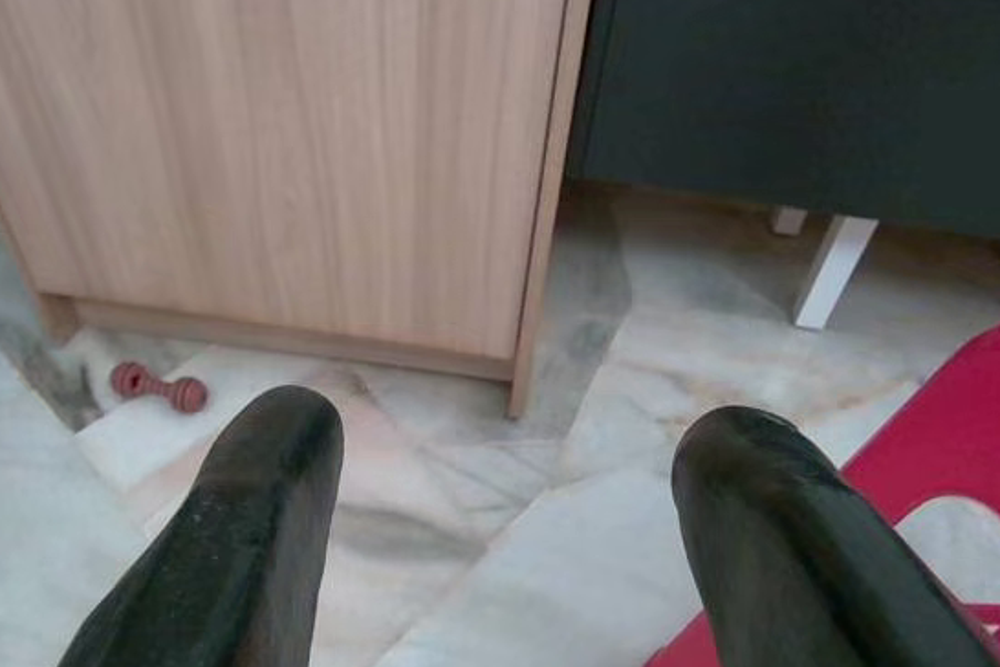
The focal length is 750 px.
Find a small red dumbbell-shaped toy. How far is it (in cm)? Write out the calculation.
Position in the image: (160, 385)
Edges: (113, 376), (208, 402)
Apparent span = √((208 - 113)² + (402 - 376)²) = 98 px
Actual span ≈ 11.0 cm
Distance from the camera = focal length · actual span / apparent span = 750 · 11.0 / 98 = 84.2 cm
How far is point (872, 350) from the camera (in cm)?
96.0
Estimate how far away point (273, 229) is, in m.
0.714
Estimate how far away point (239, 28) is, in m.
0.581
